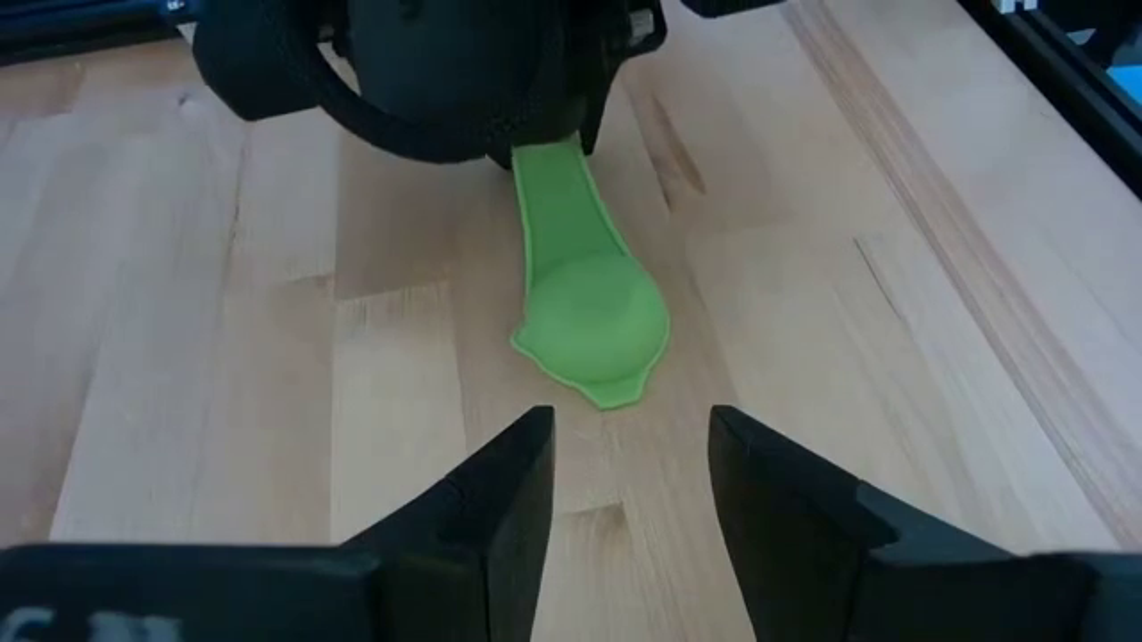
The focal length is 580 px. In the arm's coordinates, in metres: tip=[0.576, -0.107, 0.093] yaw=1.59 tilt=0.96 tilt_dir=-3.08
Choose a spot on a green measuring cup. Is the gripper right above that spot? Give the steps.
Green measuring cup: at (593, 336)
Spot straight below the gripper: (625, 546)
Error right in the image ≈ -0.009 m
Error up in the image ≈ 0.062 m
Image right, in the arm's axes = (cos(yaw), sin(yaw)) = (cos(1.59), sin(1.59)) = (-0.019, 1.000)
Image up, in the arm's axes = (-sin(yaw), cos(yaw)) = (-1.000, -0.019)
Move = error right × image right + error up × image up = -0.009 × (-0.019, 1.000) + 0.062 × (-1.000, -0.019) = (-0.062, -0.010) m
Target = tip + move = (0.576, -0.107) + (-0.062, -0.010) = (0.514, -0.117) m
Distance to move = √((-0.062)² + (-0.010)²) = 0.063 m
Lined up (within 0.02 m)? 0.063 ≥ 0.02, so no
